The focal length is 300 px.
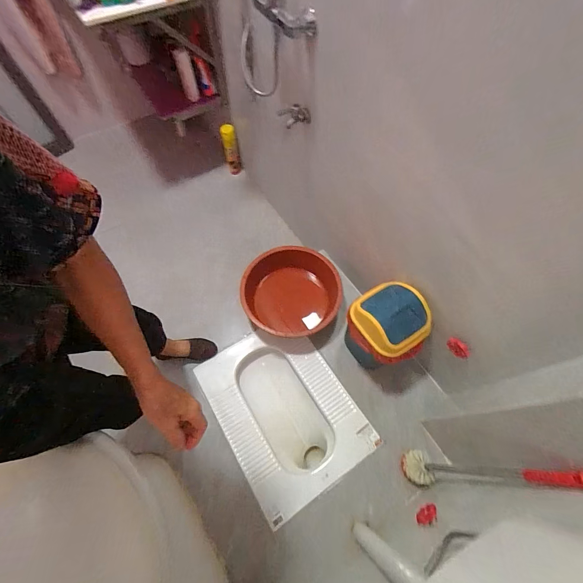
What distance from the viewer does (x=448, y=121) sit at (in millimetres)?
1026

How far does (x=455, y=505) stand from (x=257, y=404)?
67.6cm

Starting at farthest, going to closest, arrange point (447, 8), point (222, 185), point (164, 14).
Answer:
1. point (222, 185)
2. point (164, 14)
3. point (447, 8)

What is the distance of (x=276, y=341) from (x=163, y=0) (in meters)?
1.28

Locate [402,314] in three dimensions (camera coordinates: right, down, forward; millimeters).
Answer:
(327, 68, 878)

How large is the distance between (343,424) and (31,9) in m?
2.17

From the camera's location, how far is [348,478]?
3.457 feet

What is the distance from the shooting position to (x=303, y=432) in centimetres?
110.6

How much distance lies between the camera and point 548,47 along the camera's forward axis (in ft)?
2.53

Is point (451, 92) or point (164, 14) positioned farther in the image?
point (164, 14)

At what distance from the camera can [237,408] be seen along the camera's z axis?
1077mm

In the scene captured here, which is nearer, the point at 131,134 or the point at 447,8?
the point at 447,8

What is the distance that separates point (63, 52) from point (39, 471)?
1838 millimetres

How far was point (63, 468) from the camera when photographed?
25.35 inches

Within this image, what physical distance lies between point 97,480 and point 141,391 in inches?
17.88

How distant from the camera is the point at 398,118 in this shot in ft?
3.65

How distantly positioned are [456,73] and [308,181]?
2.469ft

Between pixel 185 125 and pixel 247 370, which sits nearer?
pixel 247 370

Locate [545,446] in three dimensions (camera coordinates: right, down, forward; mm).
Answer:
(508, 309, 599)

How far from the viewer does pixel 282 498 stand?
3.129 feet

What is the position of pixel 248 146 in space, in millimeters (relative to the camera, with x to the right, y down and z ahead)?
(-227, -764, 1579)

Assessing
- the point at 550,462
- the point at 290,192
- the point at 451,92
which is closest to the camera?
the point at 550,462

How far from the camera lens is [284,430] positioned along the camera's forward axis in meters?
1.12
